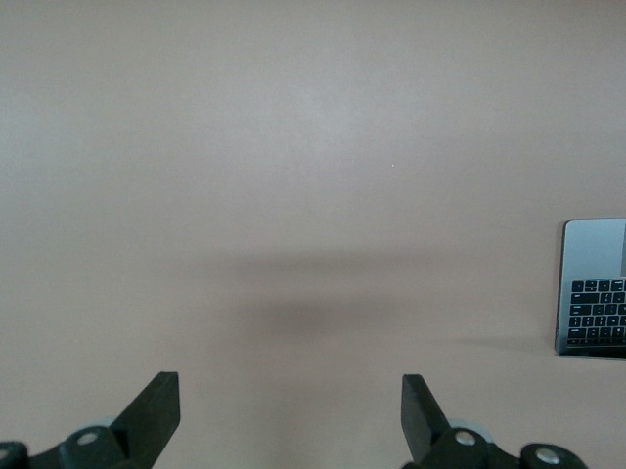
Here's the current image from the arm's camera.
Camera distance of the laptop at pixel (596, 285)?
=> 55.6 centimetres
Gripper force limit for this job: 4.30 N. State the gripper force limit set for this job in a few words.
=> 4.30 N
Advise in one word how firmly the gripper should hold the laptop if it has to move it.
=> Gently
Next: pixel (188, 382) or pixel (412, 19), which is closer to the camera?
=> pixel (412, 19)
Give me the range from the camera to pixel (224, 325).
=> 58.1 centimetres
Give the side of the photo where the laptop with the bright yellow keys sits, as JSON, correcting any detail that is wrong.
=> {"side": "right", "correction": "the laptop's keys are black, not bright yellow"}
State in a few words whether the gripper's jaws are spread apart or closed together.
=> Spread apart
